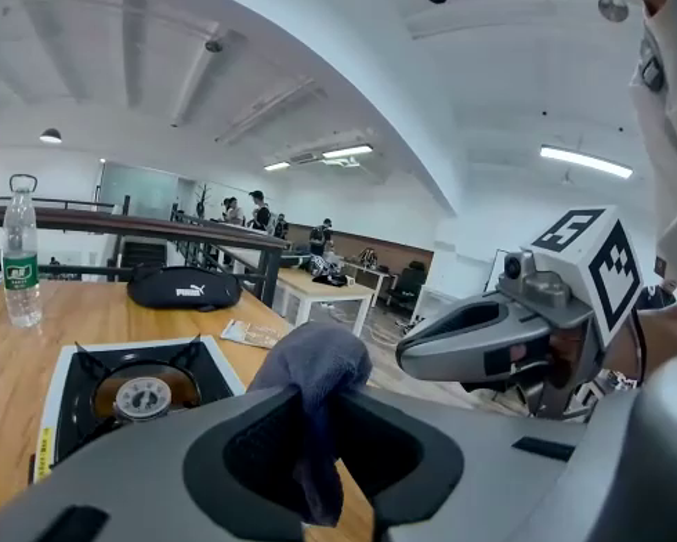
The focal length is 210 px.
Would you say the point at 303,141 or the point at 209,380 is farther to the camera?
the point at 303,141

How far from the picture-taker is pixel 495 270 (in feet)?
10.493

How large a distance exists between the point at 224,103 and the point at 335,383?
5.090 metres

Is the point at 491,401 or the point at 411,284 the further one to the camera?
the point at 411,284

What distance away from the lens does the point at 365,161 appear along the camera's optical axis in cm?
414.0

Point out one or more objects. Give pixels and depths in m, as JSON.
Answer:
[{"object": "stove", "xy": [138, 396], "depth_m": 0.158}, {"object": "cloth", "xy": [312, 374], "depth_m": 0.094}, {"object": "black bag", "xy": [185, 288], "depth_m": 0.532}]

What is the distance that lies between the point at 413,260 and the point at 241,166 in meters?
5.042

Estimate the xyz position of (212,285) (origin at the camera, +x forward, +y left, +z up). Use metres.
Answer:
(0.608, 0.412, -0.044)

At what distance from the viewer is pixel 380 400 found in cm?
8.2

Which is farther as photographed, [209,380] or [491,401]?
[491,401]

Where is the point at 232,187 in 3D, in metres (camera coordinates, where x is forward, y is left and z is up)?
(5.040, 2.803, 2.316)

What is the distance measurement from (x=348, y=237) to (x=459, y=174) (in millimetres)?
2732

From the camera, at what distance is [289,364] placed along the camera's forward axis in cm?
10.1

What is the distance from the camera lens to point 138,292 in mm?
457

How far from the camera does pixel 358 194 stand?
4952mm

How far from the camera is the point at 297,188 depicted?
5.478 metres

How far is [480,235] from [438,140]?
76.45 inches

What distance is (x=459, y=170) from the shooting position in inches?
123.14
